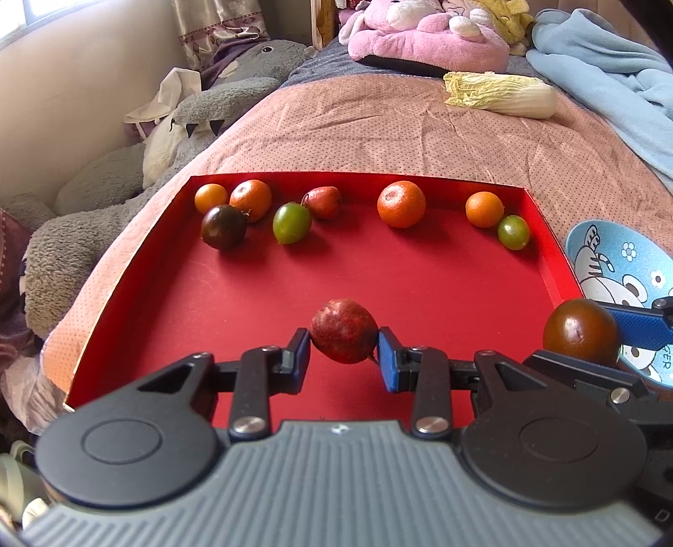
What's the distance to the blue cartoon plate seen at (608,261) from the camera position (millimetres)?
Around 243 mm
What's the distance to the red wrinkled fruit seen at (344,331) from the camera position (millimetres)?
Around 144 mm
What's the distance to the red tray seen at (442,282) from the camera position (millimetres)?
Around 229 mm
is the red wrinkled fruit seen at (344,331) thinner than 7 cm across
Yes
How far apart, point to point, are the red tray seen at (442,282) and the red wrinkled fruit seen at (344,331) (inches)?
Around 4.5 in
